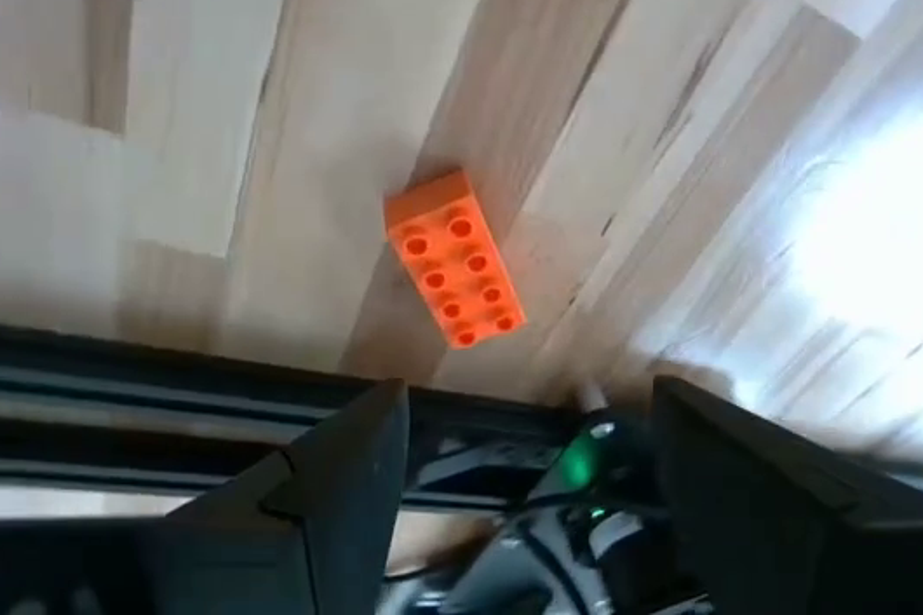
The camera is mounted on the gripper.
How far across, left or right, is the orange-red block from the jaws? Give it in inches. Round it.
1in to the left

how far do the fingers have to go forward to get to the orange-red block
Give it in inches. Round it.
about 4in

